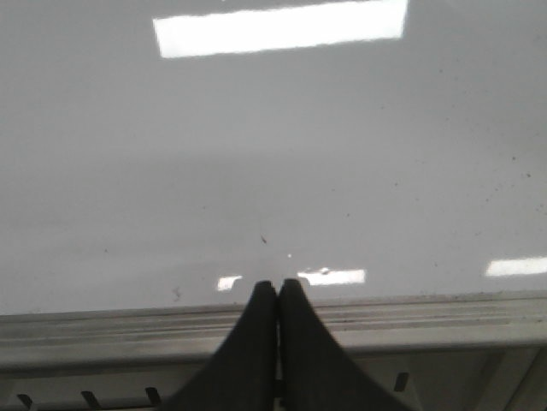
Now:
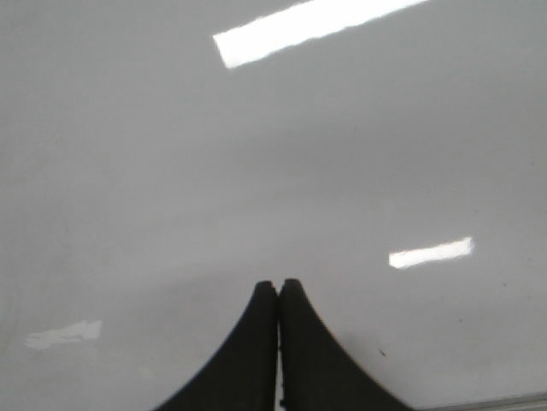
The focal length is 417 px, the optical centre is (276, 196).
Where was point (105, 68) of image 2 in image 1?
out of view
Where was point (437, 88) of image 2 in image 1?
out of view
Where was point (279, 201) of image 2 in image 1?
[184, 77]
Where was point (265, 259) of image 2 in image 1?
[155, 136]
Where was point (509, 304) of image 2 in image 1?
[396, 215]
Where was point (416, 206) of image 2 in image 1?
[325, 107]
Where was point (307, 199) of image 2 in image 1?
[214, 79]
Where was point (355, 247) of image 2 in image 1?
[256, 138]
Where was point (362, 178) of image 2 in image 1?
[277, 69]
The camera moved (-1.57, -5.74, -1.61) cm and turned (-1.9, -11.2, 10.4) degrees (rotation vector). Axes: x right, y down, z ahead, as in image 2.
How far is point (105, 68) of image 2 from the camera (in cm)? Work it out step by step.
Same point in image 1: out of view, so can't triangulate
Estimated depth ≈ 23.1 cm
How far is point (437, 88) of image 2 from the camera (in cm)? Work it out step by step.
Same point in image 1: out of view, so can't triangulate
Estimated depth ≈ 19.8 cm
